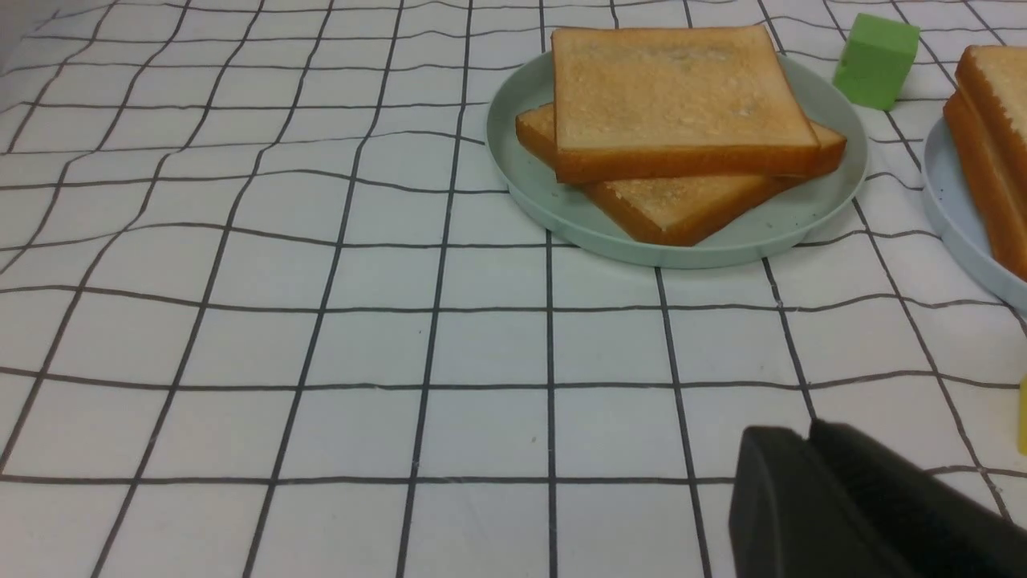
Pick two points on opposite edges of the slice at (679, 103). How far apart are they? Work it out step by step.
Real size ≈ 11.3 cm
Opposite edges: (555, 106), (796, 101)
Apparent size = √((796 − 555)² + (106 − 101)²) = 241 px
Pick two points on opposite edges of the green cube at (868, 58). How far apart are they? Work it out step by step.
Real size ≈ 3.5 cm
Opposite edges: (844, 49), (908, 73)
Apparent size = √((908 − 844)² + (73 − 49)²) = 68 px
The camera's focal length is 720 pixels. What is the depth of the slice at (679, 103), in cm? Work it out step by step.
Distance = focal length × real size ÷ apparent size = 720 × 11.3 ÷ 241 = 33.8 cm
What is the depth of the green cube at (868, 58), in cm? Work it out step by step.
Distance = focal length × real size ÷ apparent size = 720 × 3.5 ÷ 68 = 37.1 cm
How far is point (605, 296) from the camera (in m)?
0.308
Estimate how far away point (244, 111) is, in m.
0.403
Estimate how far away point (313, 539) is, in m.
0.237
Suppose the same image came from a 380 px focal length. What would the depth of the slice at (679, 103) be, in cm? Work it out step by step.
Distance = focal length × real size ÷ apparent size = 380 × 11.3 ÷ 241 = 17.8 cm
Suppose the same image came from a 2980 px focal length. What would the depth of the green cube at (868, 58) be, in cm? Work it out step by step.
Distance = focal length × real size ÷ apparent size = 2980 × 3.5 ÷ 68 = 153.4 cm
